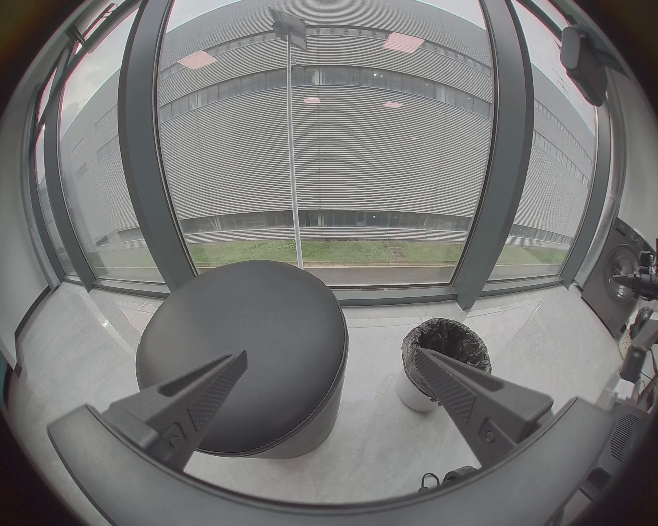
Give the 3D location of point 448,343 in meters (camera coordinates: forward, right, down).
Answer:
(0.451, 0.353, 0.236)

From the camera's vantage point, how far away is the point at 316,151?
0.544 meters

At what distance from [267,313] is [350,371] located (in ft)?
1.622

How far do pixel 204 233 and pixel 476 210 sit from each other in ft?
4.002

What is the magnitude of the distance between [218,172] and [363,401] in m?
0.936

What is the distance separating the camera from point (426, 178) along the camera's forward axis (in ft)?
1.953

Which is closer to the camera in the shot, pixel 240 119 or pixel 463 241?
pixel 240 119

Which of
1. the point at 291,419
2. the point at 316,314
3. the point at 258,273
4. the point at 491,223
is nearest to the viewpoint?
the point at 291,419

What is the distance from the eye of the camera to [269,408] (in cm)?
12.9

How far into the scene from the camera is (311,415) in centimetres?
13.1

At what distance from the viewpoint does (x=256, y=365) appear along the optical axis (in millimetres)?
159

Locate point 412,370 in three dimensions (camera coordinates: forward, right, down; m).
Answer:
(0.377, 0.200, 0.257)

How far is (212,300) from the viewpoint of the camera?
0.717 feet

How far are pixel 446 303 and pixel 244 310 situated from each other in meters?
0.945

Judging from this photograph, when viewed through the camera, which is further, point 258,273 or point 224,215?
point 224,215

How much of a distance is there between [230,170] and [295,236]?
359 mm

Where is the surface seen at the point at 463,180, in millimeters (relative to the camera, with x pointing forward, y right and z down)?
(589, 550, -350)

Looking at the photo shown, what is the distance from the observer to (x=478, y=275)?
67.0 cm

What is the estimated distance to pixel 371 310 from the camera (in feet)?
2.608

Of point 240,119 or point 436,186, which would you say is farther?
point 436,186

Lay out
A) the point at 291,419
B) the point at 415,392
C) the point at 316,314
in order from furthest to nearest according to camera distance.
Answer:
the point at 415,392 → the point at 316,314 → the point at 291,419

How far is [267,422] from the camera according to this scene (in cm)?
11.9

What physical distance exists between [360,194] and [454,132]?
45.1 centimetres
